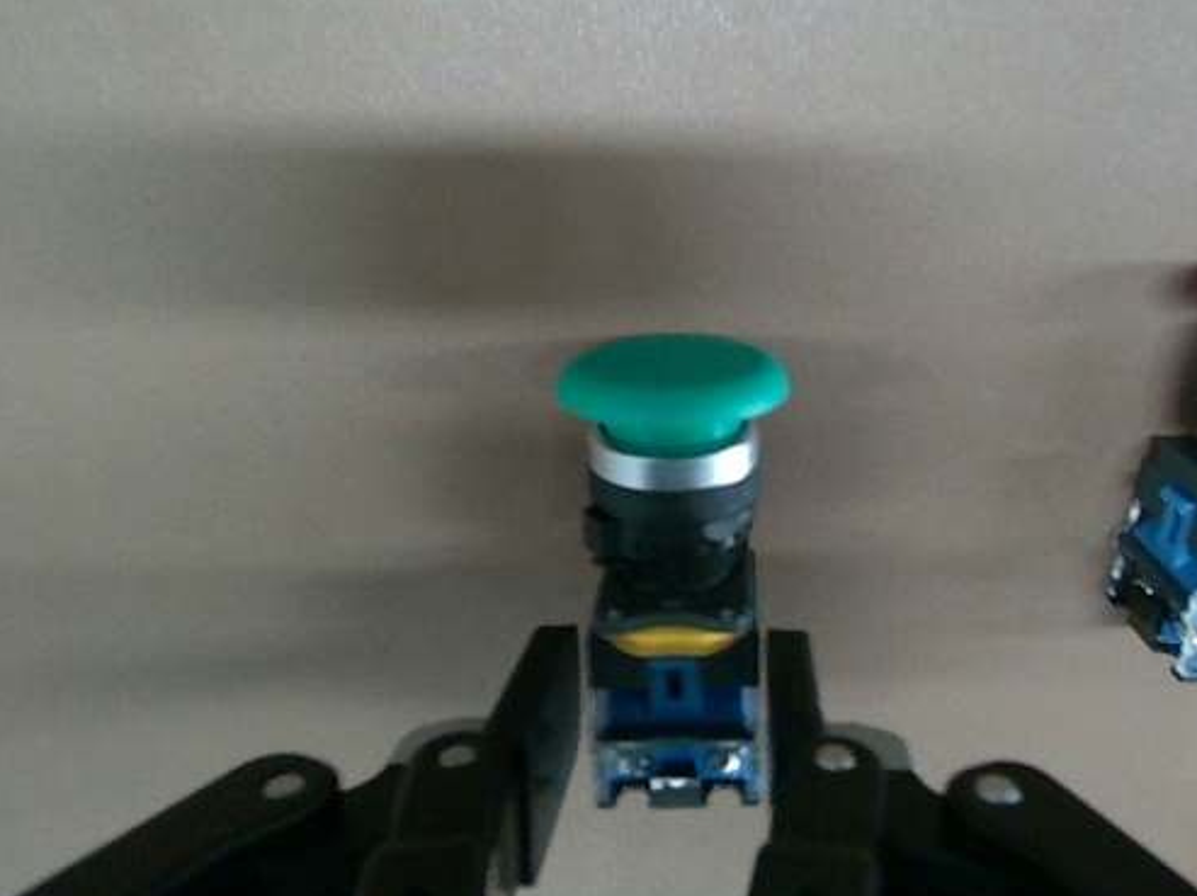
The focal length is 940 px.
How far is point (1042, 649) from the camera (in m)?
0.20
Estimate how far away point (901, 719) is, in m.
0.20
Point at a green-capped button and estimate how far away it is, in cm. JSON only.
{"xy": [671, 397], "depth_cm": 15.3}
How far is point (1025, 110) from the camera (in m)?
0.17
